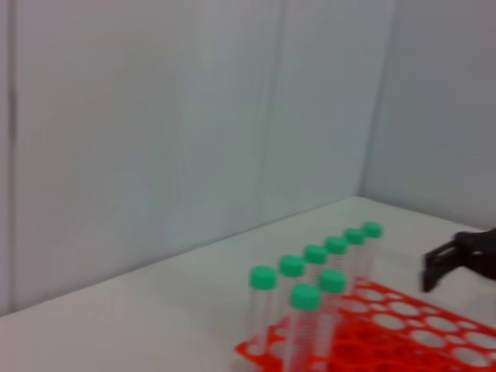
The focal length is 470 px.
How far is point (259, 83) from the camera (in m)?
0.67
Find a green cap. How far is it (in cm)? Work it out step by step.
Location: (305, 294)
Edges: (291, 297), (319, 297)
Apparent size = 319 − 291 = 28 px
Real size ≈ 2.1 cm
Depth = focal length × real size / apparent size = 470 × 2.1 / 28 = 35.2 cm
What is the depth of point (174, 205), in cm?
61.0
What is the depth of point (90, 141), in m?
0.49
